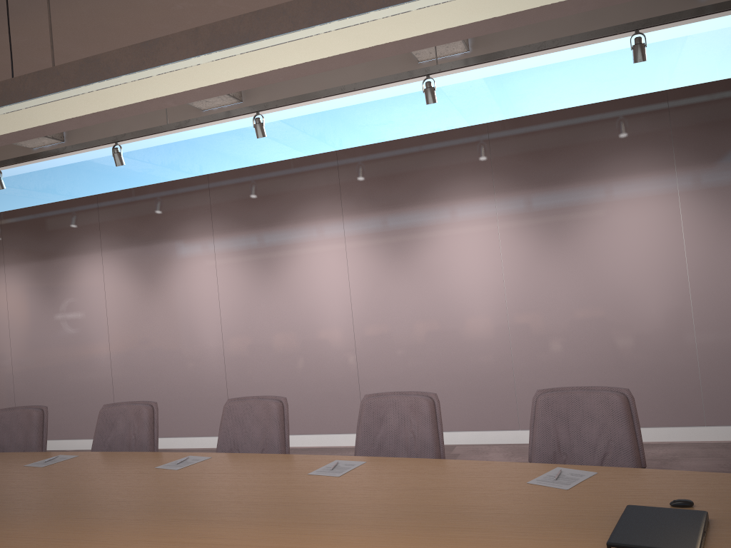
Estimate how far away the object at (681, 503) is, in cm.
200.2
